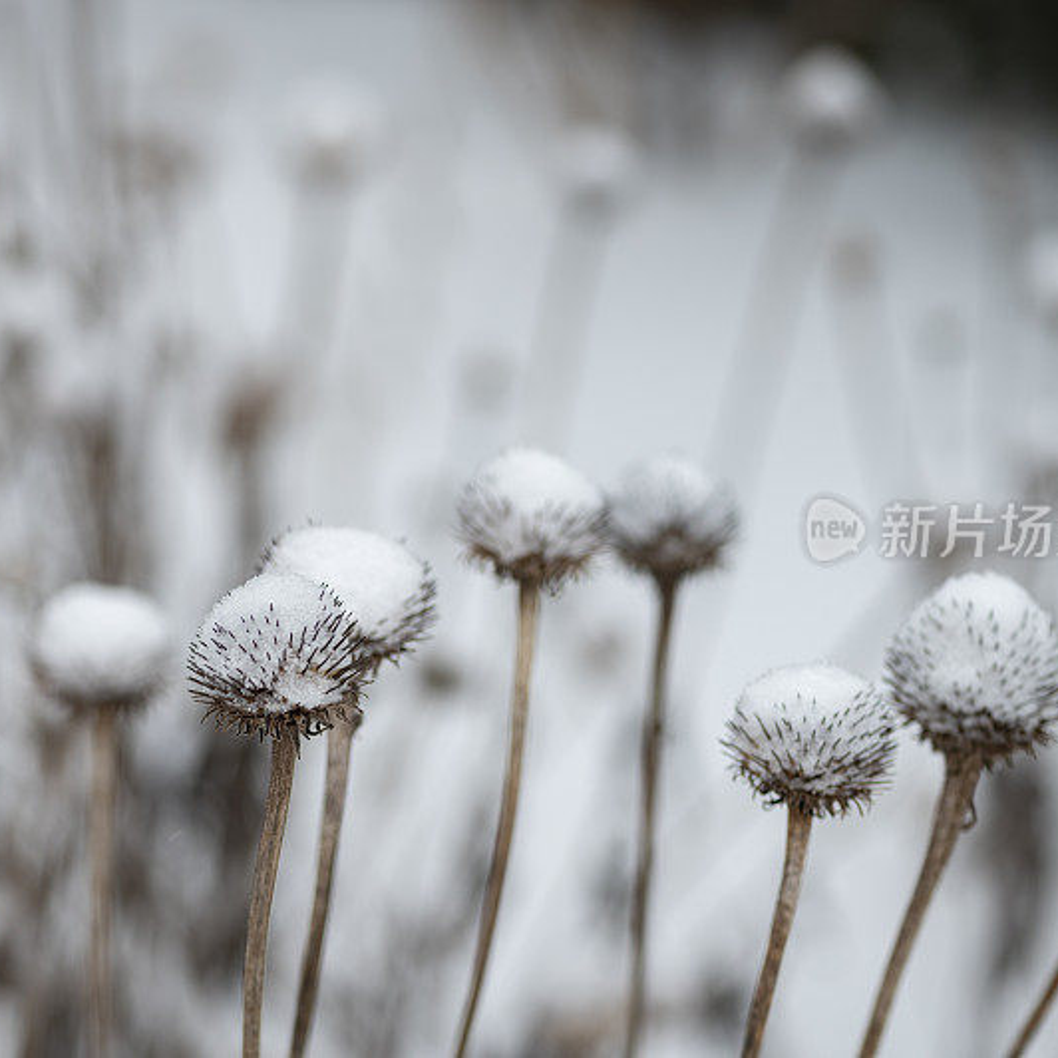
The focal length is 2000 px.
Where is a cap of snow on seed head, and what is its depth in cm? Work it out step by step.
Pixel: (981, 669)
Opposite edges: (931, 595), (1033, 748)
Size in pixels = sqrt((1033 - 931)^2 + (748 - 595)^2) = 184 px
True size: about 3.1 cm
Depth = focal length * true size / size in pixels = 2000 * 3.1 / 184 = 33.7 cm
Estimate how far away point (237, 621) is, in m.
0.315
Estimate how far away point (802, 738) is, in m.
0.332
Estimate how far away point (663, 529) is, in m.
0.407
